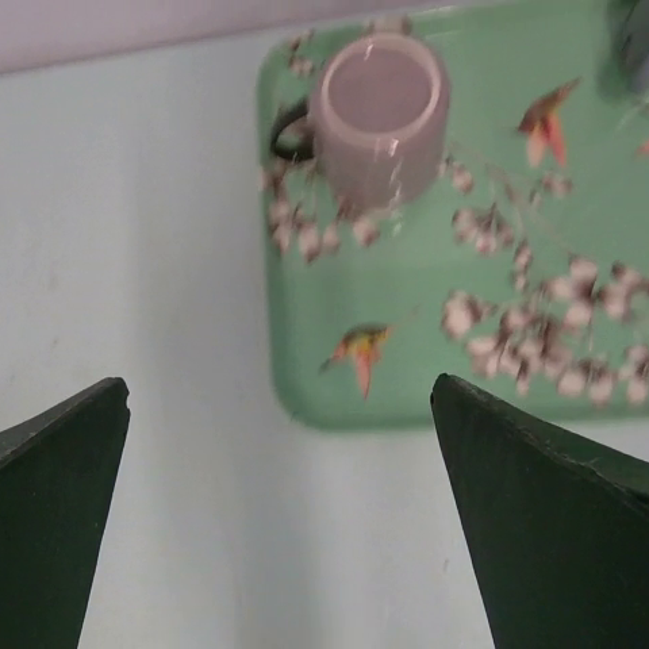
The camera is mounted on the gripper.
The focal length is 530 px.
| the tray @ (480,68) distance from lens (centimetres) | 39.3 |
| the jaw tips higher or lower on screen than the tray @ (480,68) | lower |
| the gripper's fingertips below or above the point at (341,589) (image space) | above |
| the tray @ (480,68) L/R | right |
